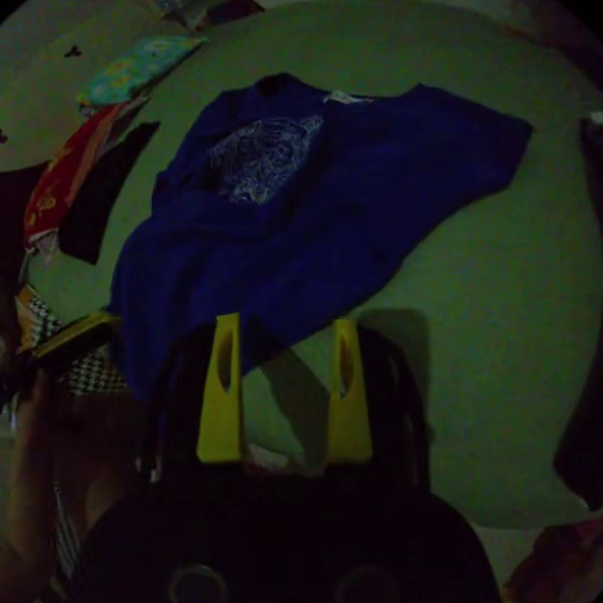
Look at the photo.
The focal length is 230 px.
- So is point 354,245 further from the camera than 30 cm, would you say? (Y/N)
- N
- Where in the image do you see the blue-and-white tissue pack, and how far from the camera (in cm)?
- The camera can't see the blue-and-white tissue pack from here.
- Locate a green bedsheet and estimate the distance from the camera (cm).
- 489,269, 16 cm
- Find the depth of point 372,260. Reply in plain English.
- About 19 cm.
